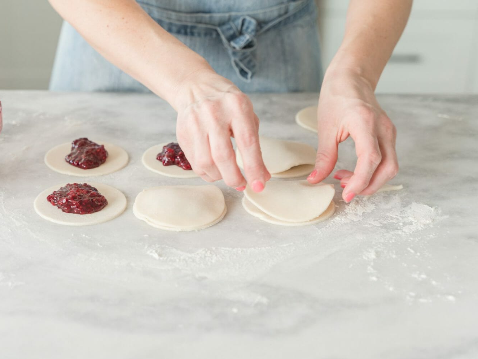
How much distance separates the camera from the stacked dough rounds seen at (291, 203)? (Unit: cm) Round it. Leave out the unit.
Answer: 84
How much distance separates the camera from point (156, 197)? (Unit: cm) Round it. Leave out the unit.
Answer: 84
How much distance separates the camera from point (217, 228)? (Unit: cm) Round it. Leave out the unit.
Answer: 81
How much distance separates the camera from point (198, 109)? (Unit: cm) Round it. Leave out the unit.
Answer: 78
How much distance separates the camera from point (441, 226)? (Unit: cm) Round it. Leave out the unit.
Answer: 82
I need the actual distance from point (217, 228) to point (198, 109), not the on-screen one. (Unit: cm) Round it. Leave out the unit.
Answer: 12
